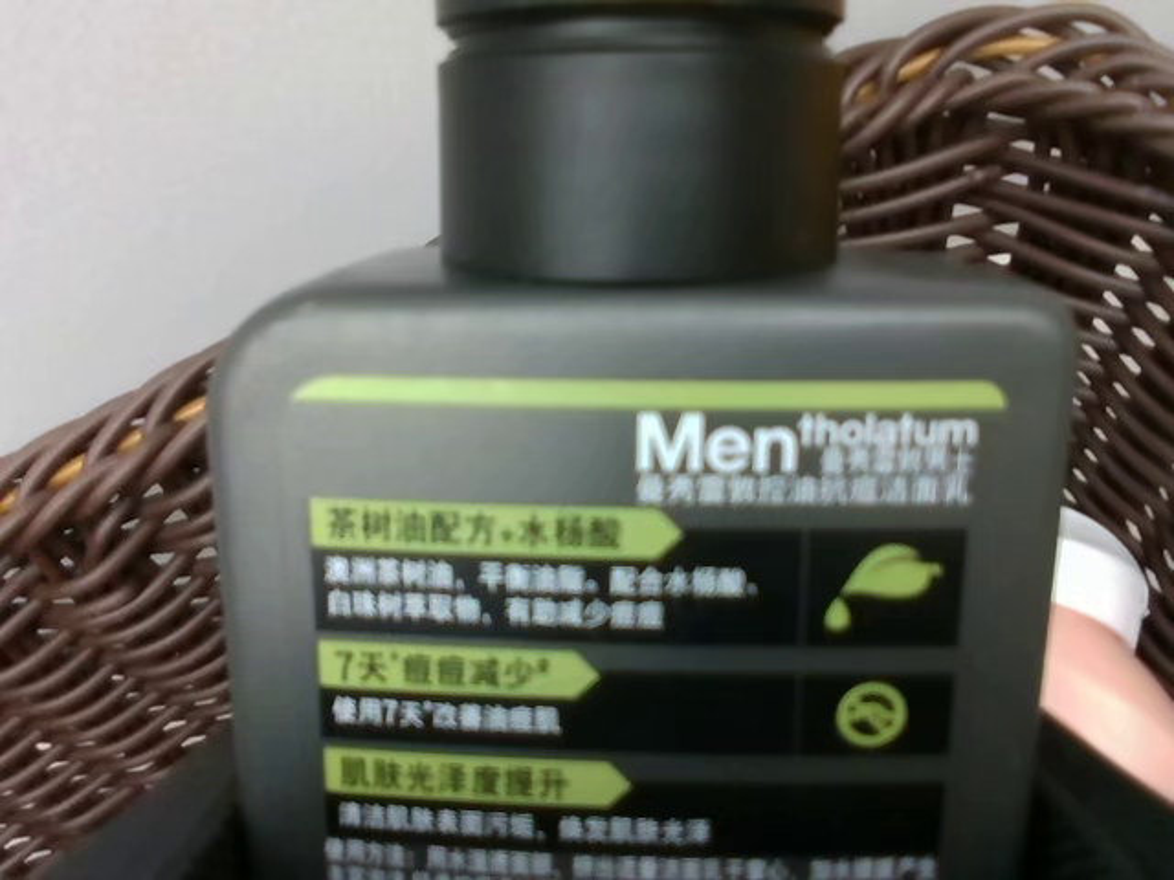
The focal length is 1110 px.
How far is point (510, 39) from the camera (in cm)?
7.8
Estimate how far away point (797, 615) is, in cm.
7.5
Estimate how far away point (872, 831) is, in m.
0.08
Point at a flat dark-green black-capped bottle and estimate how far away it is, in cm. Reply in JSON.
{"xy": [633, 552], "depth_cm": 7.4}
